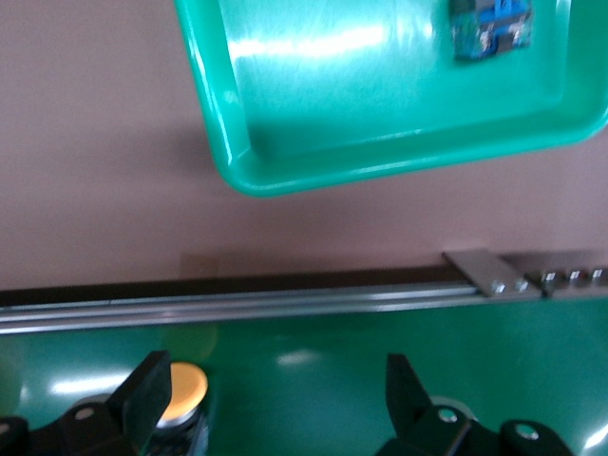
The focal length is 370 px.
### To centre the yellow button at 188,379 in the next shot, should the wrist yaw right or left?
Left

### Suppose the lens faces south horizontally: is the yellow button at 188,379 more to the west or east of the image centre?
East

